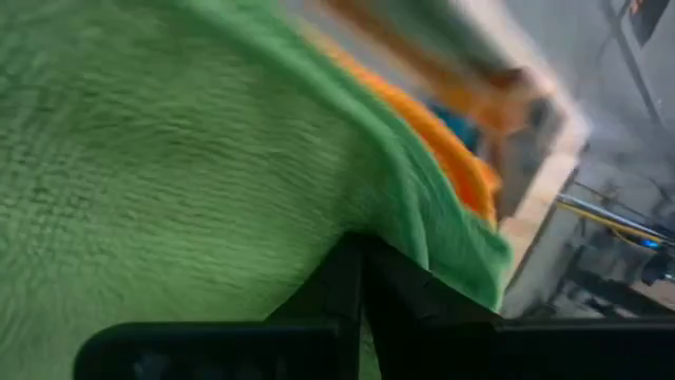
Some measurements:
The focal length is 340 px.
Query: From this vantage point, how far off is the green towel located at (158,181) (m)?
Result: 0.083 m
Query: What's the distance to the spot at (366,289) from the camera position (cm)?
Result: 9.2 cm
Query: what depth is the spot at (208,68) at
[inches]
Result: 3.1 in
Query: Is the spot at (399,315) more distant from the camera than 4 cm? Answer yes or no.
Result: Yes
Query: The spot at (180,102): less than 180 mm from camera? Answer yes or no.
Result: Yes
